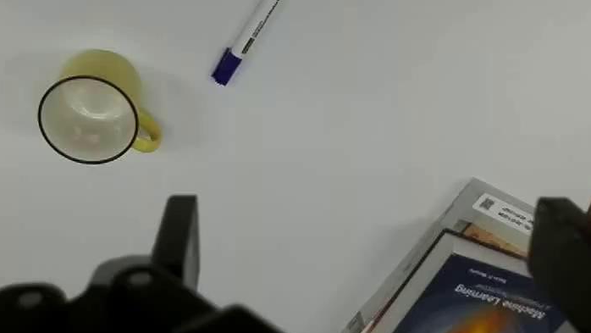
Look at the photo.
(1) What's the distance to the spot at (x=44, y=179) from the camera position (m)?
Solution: Roughly 0.71 m
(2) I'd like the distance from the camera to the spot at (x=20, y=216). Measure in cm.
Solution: Roughly 74 cm
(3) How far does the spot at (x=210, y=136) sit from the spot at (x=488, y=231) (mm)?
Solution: Roughly 386 mm
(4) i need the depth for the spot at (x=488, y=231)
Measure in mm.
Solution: Roughly 830 mm
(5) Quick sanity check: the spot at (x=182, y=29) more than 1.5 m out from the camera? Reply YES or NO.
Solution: NO
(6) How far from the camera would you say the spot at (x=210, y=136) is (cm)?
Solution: Roughly 72 cm
